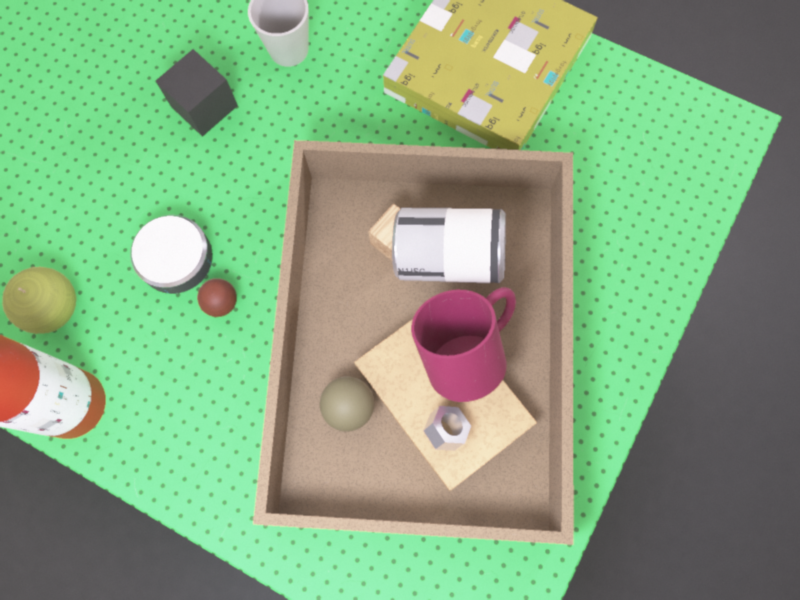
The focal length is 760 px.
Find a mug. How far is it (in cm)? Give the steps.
Location: (460, 333)
Opposite edges: (462, 290), (468, 401)
Size in pixels = √((468 - 462)² + (401 - 290)²) = 111 px
Physical size ≈ 10.9 cm
Distance = focal length · physical size / size in pixels = 760 · 10.9 / 111 = 74.6 cm
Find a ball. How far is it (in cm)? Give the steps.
Location: (346, 404)
Opposite edges: (327, 385), (365, 423)
Size in pixels = √((365 - 327)² + (423 - 385)²) = 54 px
Physical size ≈ 5.5 cm
Distance = focal length · physical size / size in pixels = 760 · 5.5 / 54 = 77.4 cm
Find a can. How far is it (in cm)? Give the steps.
Location: (171, 254)
Opposite edges: (143, 225), (199, 282)
Size in pixels = √((199 - 143)² + (282 - 225)²) = 80 px
Physical size ≈ 8.9 cm
Distance = focal length · physical size / size in pixels = 760 · 8.9 / 80 = 84.5 cm
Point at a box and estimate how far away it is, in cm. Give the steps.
Location: (489, 64)
Opposite edges: (421, 18), (557, 89)
Size in pixels = √((557 - 421)² + (89 - 18)²) = 153 px
Physical size ≈ 18.2 cm
Distance = focal length · physical size / size in pixels = 760 · 18.2 / 153 = 90.4 cm
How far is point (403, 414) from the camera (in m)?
0.78
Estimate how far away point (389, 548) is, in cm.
77.4
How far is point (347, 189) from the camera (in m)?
0.88
